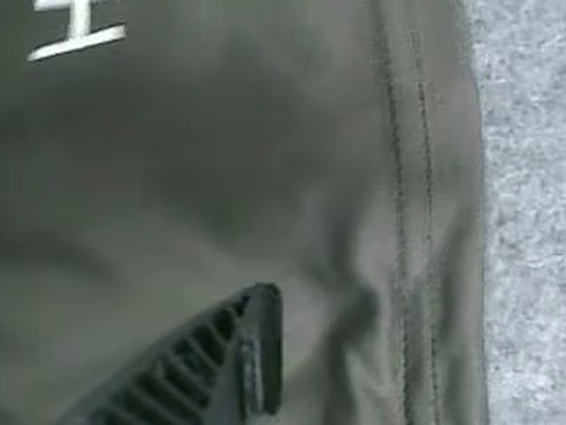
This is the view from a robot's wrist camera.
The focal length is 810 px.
<question>What's the camera depth reading for the surface at 425,404? Roughly is fine.</question>
<answer>Depth: 18 centimetres.</answer>
<question>how far apart the surface at 481,354 and the surface at 315,65
Roughly is fine.</question>
<answer>It's about 8 centimetres.</answer>
<question>Which one is less deep in the scene, the surface at 543,393 or the surface at 274,388?</question>
<answer>The nearer one is the surface at 274,388.</answer>
<question>Now find how far the surface at 274,388 is from the surface at 6,186. Roughly is fine.</question>
<answer>Around 7 centimetres, point to point.</answer>
<question>What is the depth value of the surface at 481,354? Roughly is fine.</question>
<answer>I'd say 18 centimetres.</answer>
<question>How far back from the lens is the surface at 6,186? Roughly is fine.</question>
<answer>Estimated at 16 centimetres.</answer>
<question>Give me the depth of the surface at 506,84. Roughly is fine.</question>
<answer>I'd estimate 18 centimetres.</answer>
<question>What distance is the surface at 315,65 from the camera at? Roughly is fine.</question>
<answer>The camera is 16 centimetres from the surface at 315,65.</answer>
